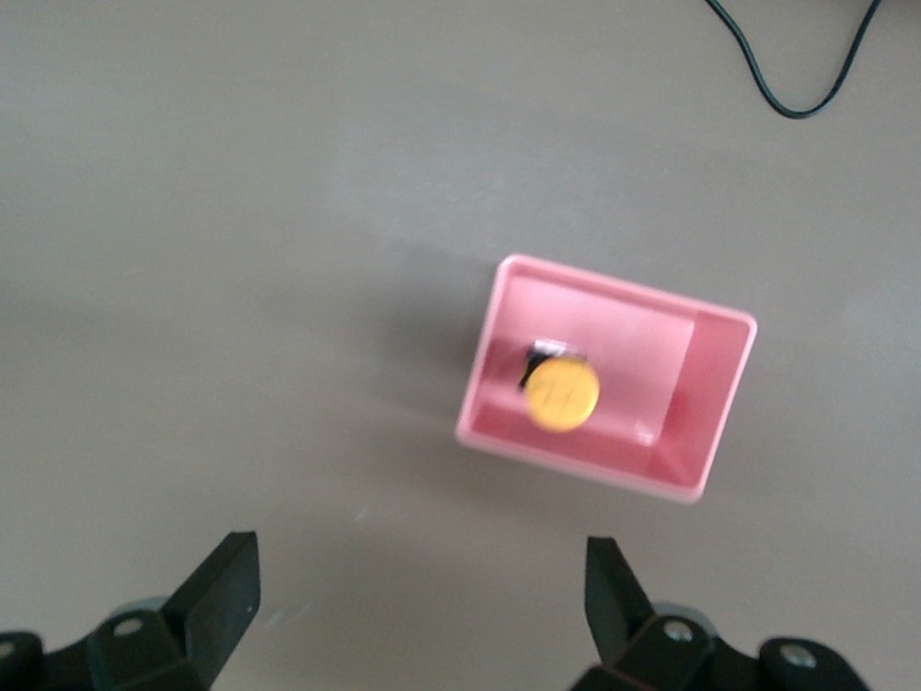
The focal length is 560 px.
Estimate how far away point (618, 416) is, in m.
0.387
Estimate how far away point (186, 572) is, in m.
0.424
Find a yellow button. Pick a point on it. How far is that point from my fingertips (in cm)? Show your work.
Where the fingertips would meet: pixel (427, 550), depth ≈ 16.4 cm
Yellow button: pixel (559, 393), depth ≈ 30.5 cm
Ahead = object depth − fingertip depth = 30.5 − 16.4 = 14.1 cm
Right of the fingertips ≈ 6.3 cm
Down from the fingertips ≈ -3.5 cm
Total distance = √(ahead² + right² + down²) = √(14.1² + 6.3² + (-3.5)²) = 15.8 cm
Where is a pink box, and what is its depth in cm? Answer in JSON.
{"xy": [713, 389], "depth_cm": 33.4}
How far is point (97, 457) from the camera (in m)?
0.414
